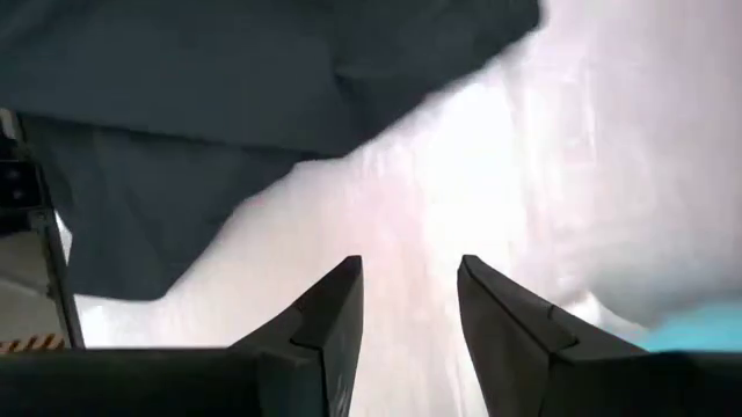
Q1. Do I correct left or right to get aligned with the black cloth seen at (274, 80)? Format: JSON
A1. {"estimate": "left"}

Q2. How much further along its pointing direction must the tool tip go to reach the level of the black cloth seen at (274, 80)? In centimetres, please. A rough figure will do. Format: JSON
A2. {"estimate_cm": 24}

